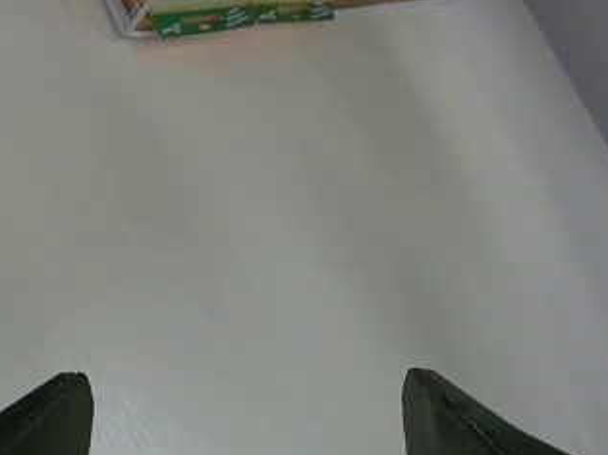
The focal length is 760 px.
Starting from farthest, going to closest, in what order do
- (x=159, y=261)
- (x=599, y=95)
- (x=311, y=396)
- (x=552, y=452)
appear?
(x=599, y=95), (x=311, y=396), (x=159, y=261), (x=552, y=452)

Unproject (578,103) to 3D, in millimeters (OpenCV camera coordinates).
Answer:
(236, -106, 685)

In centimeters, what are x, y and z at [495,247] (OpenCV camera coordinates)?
(13.6, 1.6, 55.7)

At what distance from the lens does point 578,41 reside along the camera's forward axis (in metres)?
0.698

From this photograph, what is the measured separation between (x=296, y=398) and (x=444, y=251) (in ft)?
0.546

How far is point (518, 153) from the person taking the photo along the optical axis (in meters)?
0.610

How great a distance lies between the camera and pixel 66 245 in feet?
1.204

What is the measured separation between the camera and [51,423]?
11.5cm

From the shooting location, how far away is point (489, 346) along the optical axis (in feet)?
1.705

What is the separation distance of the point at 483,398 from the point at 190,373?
0.215 m

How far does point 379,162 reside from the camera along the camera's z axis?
1.692ft

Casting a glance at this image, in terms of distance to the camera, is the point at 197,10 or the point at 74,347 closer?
the point at 74,347

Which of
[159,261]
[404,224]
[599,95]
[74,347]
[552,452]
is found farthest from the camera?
[599,95]

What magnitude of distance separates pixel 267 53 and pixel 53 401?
396mm

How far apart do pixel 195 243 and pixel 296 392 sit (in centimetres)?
10.0

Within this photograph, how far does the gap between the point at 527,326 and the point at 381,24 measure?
0.793ft

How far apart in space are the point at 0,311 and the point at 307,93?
0.248 metres

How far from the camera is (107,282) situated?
1.224 ft

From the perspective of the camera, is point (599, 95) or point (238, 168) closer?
point (238, 168)

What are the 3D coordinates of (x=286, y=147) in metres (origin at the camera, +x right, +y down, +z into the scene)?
(-0.012, -0.048, 0.472)

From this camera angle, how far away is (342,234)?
1.560ft

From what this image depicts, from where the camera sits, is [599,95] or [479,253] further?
[599,95]

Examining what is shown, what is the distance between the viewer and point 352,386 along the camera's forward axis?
0.440 metres
